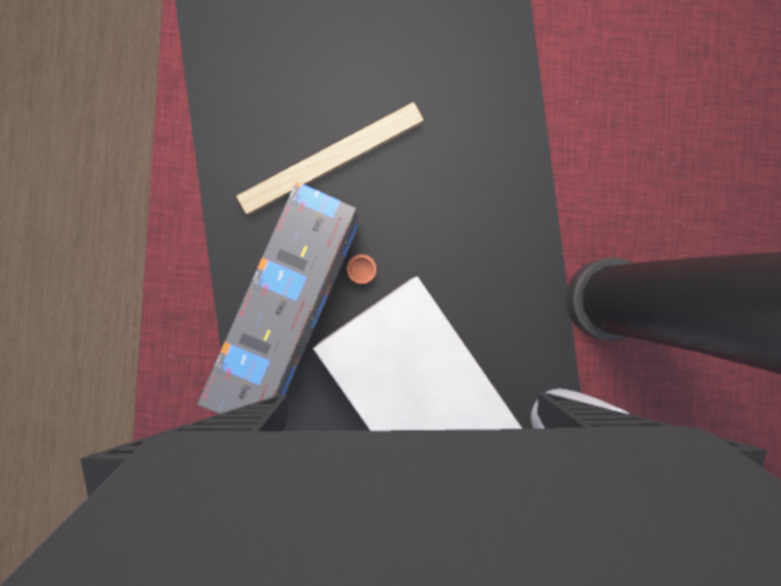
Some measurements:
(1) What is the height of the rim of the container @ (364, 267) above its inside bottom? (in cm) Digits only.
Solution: 1.2
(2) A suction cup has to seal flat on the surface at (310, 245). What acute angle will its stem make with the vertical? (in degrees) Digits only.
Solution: 0
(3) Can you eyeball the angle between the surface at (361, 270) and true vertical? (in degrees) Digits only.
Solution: 90
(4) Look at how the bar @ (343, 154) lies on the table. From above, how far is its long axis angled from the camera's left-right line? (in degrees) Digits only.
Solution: 29
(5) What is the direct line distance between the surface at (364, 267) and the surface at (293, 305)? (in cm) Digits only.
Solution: 10.7
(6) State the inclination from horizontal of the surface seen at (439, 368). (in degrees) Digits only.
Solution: 0
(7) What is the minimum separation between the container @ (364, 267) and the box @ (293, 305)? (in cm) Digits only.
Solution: 0.7
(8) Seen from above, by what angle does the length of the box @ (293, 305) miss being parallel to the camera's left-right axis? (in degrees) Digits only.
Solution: 66
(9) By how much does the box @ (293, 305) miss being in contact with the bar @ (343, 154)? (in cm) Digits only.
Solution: 1.9
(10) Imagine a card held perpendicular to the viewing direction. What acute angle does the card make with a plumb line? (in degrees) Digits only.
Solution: 87
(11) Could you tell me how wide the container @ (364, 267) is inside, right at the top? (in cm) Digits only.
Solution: 2.4
